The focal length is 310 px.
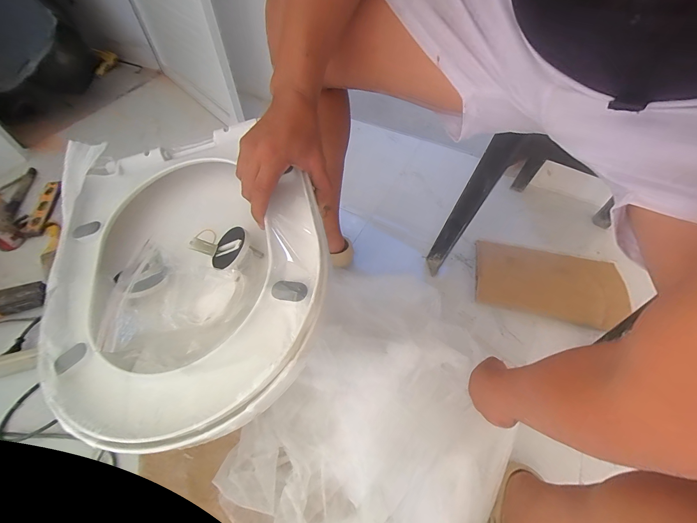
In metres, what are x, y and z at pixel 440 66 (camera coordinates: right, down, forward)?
(0.114, -0.241, 0.382)

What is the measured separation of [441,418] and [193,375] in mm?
395

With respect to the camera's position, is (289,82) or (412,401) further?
(412,401)

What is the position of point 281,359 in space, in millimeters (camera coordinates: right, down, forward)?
(-60, 88, 278)

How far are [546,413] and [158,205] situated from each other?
1.691ft

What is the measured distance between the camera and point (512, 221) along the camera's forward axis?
0.936 meters

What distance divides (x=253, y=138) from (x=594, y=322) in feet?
2.551

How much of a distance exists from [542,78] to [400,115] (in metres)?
0.967

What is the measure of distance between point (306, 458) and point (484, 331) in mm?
450

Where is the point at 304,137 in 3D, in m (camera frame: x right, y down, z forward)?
(-0.051, -0.142, 0.355)

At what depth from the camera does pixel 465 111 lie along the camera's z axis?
41.4 centimetres

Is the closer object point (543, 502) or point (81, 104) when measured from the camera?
point (543, 502)

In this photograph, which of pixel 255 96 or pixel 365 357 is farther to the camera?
pixel 255 96

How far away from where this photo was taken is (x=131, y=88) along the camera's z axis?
4.166ft

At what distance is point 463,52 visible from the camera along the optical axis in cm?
36.6

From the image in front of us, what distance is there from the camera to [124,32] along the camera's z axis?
1.172 m

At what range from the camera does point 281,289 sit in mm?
304

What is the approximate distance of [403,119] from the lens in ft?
4.006

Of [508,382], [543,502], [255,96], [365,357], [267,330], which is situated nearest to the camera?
[267,330]

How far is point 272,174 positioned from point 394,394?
15.46 inches

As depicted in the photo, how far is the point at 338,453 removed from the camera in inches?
20.29

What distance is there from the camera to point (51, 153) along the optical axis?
1.049m

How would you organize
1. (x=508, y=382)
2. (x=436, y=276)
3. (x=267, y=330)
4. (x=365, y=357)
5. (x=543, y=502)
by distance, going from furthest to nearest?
(x=436, y=276) > (x=365, y=357) > (x=543, y=502) > (x=508, y=382) > (x=267, y=330)
